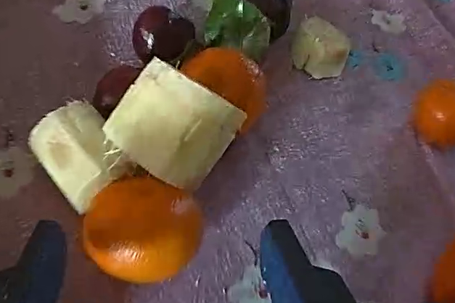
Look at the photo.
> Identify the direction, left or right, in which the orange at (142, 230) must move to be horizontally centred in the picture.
right
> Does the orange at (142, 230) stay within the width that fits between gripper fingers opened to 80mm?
yep
